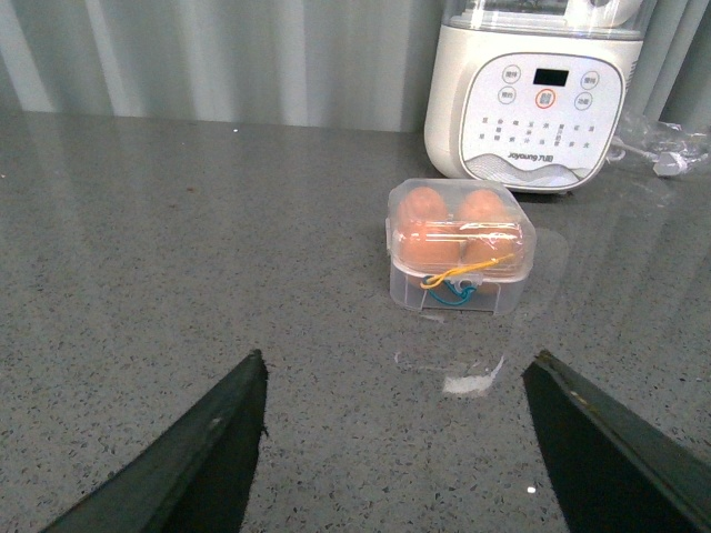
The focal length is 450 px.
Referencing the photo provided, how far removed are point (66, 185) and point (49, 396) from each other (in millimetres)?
327

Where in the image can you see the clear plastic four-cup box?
(461, 248)

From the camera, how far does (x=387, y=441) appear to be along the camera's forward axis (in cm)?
22.4

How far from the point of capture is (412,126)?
2.370 ft

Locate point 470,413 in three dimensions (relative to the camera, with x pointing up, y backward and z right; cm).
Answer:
(-7.7, -24.2, 6.3)

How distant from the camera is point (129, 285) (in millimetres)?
328

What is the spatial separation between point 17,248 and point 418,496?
0.37m

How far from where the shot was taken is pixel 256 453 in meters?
0.09

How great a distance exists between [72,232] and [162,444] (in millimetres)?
395

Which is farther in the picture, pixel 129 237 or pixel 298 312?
pixel 129 237

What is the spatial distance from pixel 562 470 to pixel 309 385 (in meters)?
0.18

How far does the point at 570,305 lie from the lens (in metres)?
0.33

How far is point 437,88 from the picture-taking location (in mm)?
492

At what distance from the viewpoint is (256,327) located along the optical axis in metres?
0.29

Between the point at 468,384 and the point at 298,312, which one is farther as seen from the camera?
the point at 298,312

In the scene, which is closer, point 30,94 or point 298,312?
point 298,312

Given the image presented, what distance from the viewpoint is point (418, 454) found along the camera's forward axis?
218mm

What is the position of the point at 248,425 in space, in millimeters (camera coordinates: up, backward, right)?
(-30, -87, -21)
